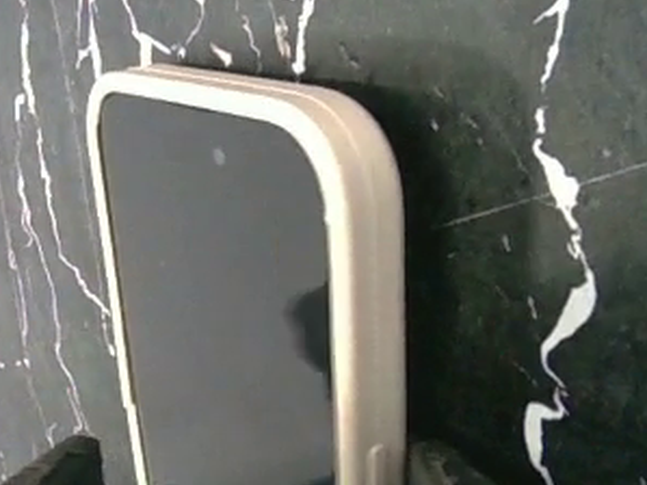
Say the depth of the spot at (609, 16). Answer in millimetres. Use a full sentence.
The spot at (609, 16) lies at roughly 111 millimetres from the camera.
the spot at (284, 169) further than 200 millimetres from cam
nope
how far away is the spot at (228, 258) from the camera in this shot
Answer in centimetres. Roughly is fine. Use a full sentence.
The z-distance from the camera to the spot at (228, 258) is 15 centimetres.
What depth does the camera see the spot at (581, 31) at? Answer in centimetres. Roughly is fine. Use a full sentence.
The estimated depth of the spot at (581, 31) from the camera is 11 centimetres.
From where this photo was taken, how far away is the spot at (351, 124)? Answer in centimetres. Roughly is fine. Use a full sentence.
The distance from the camera to the spot at (351, 124) is 13 centimetres.
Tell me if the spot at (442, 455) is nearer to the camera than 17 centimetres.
yep
